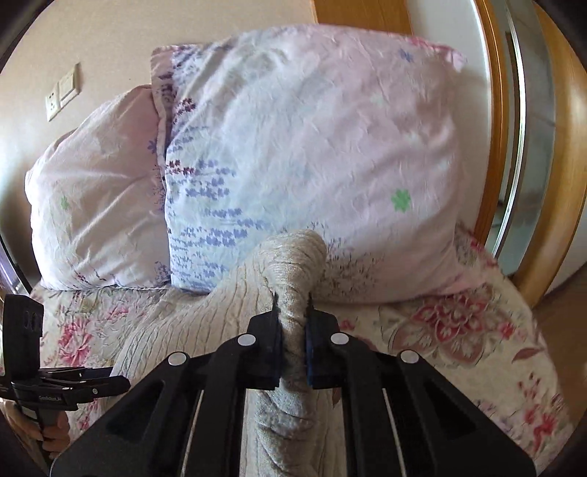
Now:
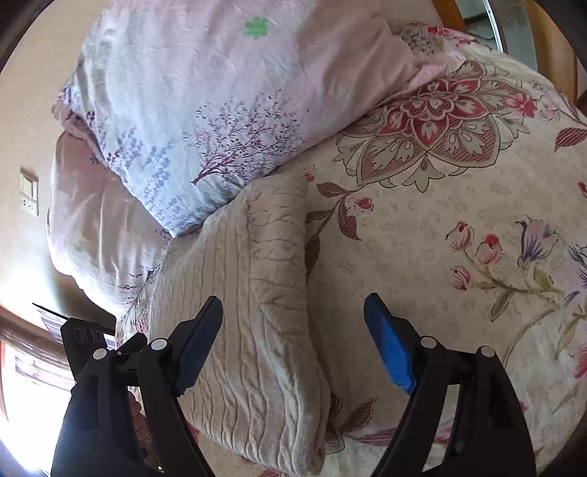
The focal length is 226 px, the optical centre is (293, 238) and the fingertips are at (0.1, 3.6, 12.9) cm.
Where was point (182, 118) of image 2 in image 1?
[294, 218]
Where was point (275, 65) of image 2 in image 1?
[393, 241]
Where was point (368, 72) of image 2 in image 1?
[432, 274]
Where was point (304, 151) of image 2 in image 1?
[355, 304]
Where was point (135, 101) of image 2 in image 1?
[258, 154]
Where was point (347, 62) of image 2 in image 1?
[428, 261]
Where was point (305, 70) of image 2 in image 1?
[405, 256]
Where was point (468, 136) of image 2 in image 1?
[466, 344]
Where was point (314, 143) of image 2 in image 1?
[367, 302]
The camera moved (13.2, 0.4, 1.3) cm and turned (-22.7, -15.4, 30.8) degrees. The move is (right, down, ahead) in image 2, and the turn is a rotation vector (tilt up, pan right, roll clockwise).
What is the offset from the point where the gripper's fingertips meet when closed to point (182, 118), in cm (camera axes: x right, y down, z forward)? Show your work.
Match in image 1: (294, 218)
Lens distortion: too large to triangulate
Estimated depth ~ 18.2 cm
Right of the camera ~ -11.0 cm
Down from the camera ~ -11.9 cm
From the fingertips = (right, down, depth) - fingertips = (-11.0, -11.9, 18.2) - (0.1, 3.6, 12.9) = (-11.1, -15.5, 5.3) cm
Between the fingers? no
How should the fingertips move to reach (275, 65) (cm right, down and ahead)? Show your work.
Match in image 1: (393, 241)
Lens distortion: too large to triangulate
Estimated depth ~ 14.4 cm
Right of the camera ~ -1.4 cm
Down from the camera ~ -14.0 cm
From the fingertips = (right, down, depth) - fingertips = (-1.4, -14.0, 14.4) - (0.1, 3.6, 12.9) = (-1.5, -17.6, 1.5) cm
Between the fingers? no
